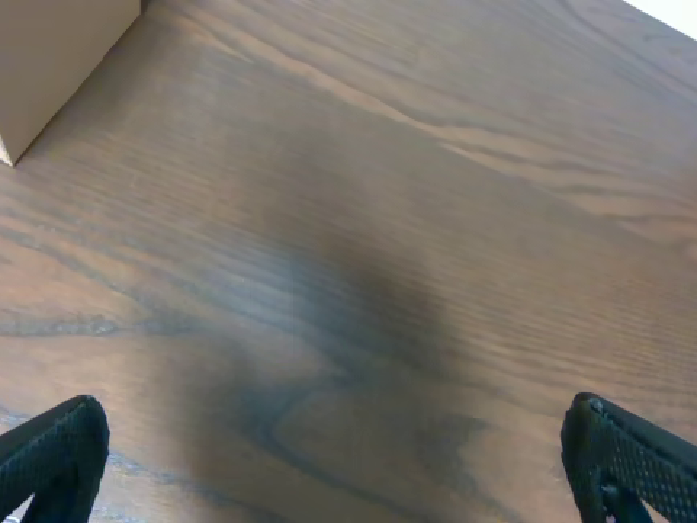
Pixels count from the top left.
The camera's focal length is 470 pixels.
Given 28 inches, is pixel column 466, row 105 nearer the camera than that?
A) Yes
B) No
A
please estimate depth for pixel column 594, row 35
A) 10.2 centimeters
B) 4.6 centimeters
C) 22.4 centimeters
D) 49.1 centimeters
D
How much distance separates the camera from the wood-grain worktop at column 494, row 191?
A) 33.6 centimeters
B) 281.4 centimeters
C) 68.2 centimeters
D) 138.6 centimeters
A
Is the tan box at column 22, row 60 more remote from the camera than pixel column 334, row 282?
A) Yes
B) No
B
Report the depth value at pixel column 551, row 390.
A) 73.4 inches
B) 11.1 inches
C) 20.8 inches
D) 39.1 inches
B
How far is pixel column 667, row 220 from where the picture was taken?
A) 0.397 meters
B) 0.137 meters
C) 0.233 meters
A
